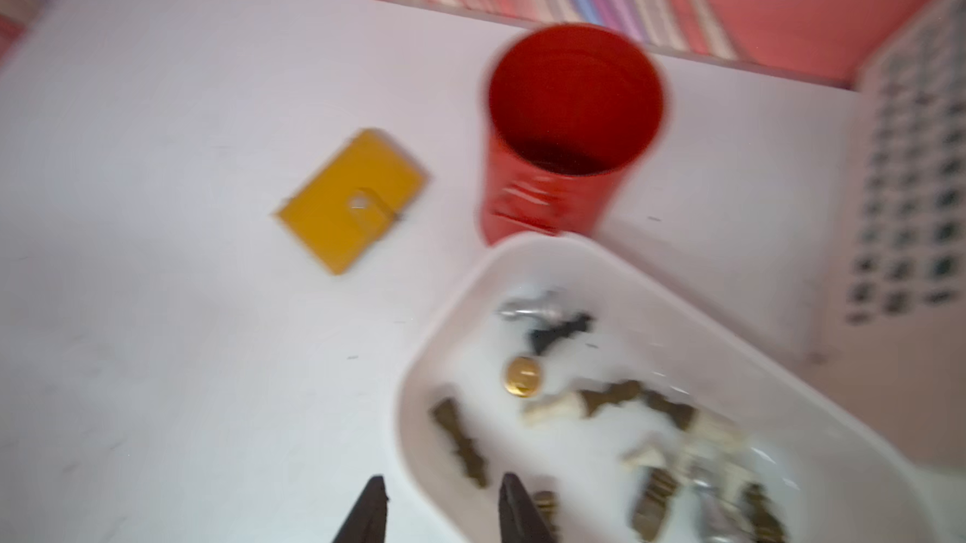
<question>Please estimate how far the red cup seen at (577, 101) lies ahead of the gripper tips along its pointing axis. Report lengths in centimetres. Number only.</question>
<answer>19</answer>
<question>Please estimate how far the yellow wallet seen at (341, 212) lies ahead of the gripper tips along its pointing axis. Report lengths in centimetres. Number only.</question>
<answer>23</answer>
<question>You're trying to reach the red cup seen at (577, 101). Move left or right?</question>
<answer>right</answer>
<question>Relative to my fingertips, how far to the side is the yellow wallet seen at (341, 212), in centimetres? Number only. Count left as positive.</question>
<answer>9</answer>
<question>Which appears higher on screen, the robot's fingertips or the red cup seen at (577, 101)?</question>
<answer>the red cup seen at (577, 101)</answer>
